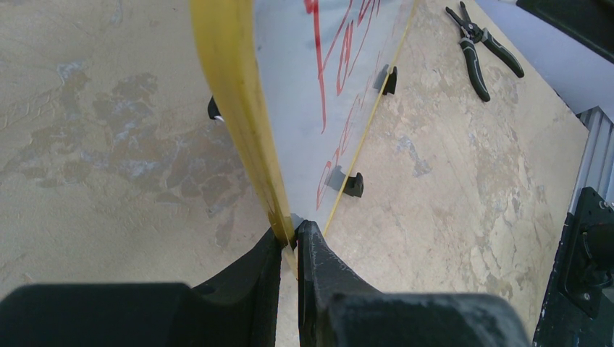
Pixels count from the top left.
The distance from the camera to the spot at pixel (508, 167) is 45.1 centimetres.
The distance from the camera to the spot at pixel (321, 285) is 7.8 centimetres.
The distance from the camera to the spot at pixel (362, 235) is 32.6 centimetres.
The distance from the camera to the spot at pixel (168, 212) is 25.8 centimetres.
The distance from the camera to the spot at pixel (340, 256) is 31.0 centimetres.
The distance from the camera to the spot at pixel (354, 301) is 3.3 centimetres.
